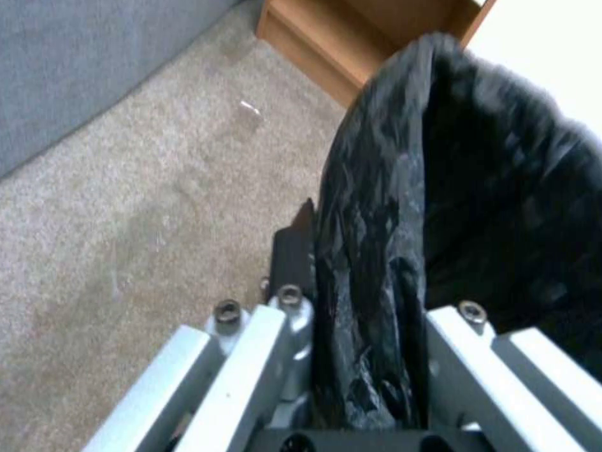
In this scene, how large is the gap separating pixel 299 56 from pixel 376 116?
25.91 inches

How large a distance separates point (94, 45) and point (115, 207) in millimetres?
149

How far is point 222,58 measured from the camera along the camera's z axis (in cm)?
62.4

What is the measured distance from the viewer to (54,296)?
0.318 m

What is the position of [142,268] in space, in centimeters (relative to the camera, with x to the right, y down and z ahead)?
(-18.9, 3.8, 36.9)

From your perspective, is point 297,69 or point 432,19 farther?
point 432,19

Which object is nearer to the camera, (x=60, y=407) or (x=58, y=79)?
(x=60, y=407)

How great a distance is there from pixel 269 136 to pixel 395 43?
539 mm

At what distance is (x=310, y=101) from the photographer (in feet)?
2.274

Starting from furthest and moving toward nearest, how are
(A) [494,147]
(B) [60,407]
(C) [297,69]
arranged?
(C) [297,69], (B) [60,407], (A) [494,147]

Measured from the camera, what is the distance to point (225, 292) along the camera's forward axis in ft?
1.315

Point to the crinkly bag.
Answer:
(378, 253)

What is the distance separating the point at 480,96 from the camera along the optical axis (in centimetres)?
16.5

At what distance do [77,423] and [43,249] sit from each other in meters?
0.147

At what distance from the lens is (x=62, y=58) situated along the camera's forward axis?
34.3 centimetres

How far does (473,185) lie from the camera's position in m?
0.189

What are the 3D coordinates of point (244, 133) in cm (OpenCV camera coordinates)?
(-9.9, -12.3, 55.4)

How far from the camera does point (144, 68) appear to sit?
0.483 metres
